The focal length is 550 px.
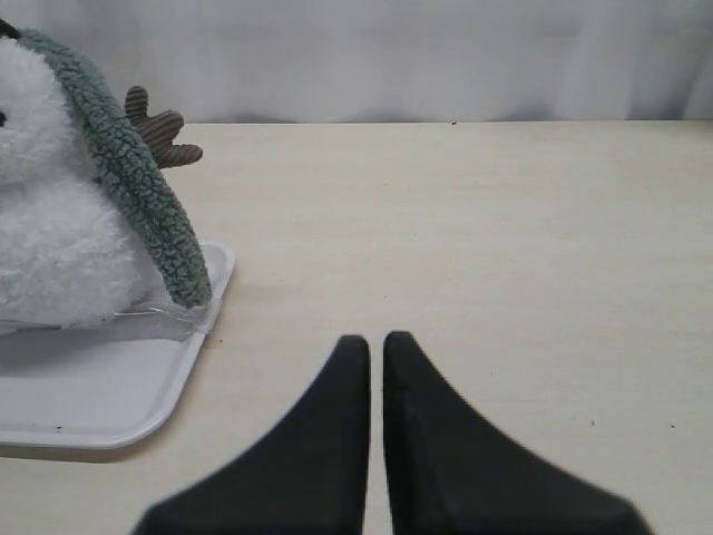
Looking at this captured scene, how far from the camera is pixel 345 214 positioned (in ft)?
1.738

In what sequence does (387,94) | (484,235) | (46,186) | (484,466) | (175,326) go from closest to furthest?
1. (484,466)
2. (46,186)
3. (175,326)
4. (484,235)
5. (387,94)

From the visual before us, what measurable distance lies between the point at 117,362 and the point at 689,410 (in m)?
0.364

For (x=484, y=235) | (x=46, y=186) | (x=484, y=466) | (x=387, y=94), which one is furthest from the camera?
(x=387, y=94)

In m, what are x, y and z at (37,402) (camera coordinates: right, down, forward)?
(-0.194, 0.096, 0.339)

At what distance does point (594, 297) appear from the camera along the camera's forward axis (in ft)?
1.410

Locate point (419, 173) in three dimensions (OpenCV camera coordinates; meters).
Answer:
(0.071, -0.079, 0.603)

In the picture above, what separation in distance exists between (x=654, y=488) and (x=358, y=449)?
0.293 m

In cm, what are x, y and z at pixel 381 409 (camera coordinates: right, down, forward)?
(0.6, 3.6, 11.9)

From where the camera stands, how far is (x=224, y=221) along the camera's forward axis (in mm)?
517

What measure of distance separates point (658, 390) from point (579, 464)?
0.087m

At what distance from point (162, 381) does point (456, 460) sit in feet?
1.056

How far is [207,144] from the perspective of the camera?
0.662m

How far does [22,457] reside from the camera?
309 millimetres

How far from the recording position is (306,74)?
0.691 m

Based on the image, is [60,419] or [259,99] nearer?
[60,419]

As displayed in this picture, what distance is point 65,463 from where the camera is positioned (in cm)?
30.7

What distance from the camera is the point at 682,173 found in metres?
0.608

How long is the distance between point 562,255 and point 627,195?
0.480 feet

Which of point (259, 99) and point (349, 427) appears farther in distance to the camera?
point (259, 99)

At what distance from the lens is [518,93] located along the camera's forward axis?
0.705m

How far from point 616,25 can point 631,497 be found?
56.1 centimetres

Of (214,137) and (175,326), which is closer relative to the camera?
(175,326)
